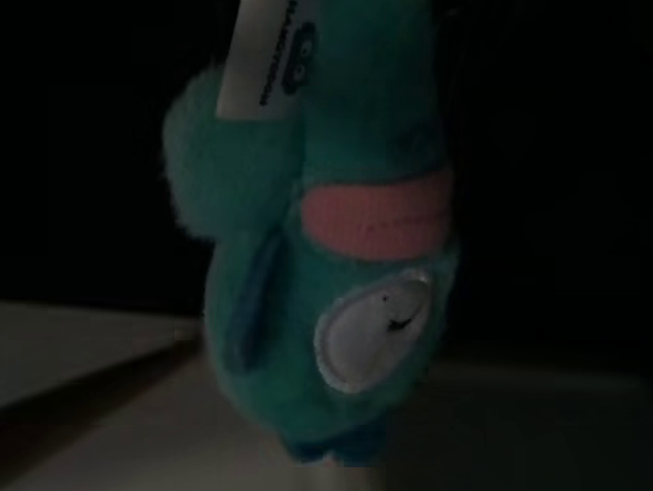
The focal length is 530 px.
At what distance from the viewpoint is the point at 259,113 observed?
7.1 centimetres

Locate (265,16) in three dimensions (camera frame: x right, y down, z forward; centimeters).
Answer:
(-0.8, -2.8, 6.4)

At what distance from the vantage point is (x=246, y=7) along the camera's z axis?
6.1 cm

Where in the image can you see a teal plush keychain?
(328, 249)

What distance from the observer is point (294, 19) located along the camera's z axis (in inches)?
2.57

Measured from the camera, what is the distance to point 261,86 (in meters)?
0.069

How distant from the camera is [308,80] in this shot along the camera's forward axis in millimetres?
72

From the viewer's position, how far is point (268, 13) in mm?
64

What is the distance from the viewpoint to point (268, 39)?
65 millimetres

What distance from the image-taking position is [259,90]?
69 millimetres
